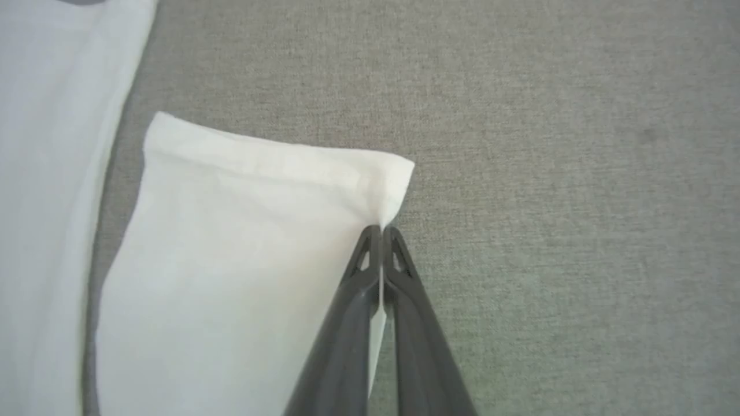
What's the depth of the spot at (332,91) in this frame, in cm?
12.9 cm
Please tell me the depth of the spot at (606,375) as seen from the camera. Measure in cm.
11.0 cm
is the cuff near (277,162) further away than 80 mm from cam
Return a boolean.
true
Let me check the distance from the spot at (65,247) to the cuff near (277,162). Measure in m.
0.098 m
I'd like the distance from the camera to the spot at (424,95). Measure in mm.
128 mm
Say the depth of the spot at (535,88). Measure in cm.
12.8 cm
